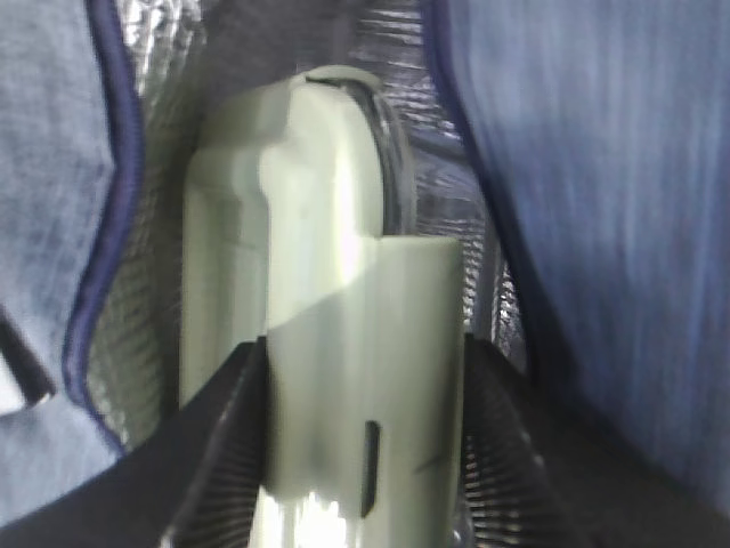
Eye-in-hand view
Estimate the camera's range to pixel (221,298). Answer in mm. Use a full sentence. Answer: Pixel (221,298) sits 132 millimetres from the camera.
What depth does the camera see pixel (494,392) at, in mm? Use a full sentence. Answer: Pixel (494,392) is at a depth of 92 millimetres.
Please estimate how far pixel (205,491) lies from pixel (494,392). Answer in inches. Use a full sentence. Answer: Pixel (205,491) and pixel (494,392) are 1.9 inches apart.
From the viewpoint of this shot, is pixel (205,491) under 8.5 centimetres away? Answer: yes
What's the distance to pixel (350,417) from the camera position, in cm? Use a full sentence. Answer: Seen from the camera, pixel (350,417) lies at a depth of 9.4 centimetres.
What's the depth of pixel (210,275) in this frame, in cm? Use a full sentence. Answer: The estimated depth of pixel (210,275) from the camera is 13.4 centimetres.
